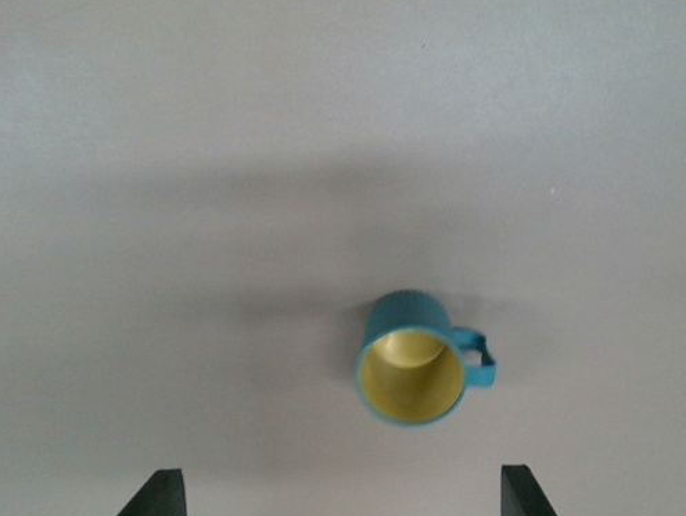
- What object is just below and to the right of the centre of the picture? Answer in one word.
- Mug
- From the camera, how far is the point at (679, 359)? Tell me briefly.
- Close to 459 mm.
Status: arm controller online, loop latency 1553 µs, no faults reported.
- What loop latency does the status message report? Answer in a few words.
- 1553 µs
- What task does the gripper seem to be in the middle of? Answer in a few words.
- Probably reaching to pick up a cup
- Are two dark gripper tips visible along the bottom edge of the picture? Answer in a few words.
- Yes, two are visible
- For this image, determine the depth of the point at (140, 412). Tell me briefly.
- Approximately 533 mm.
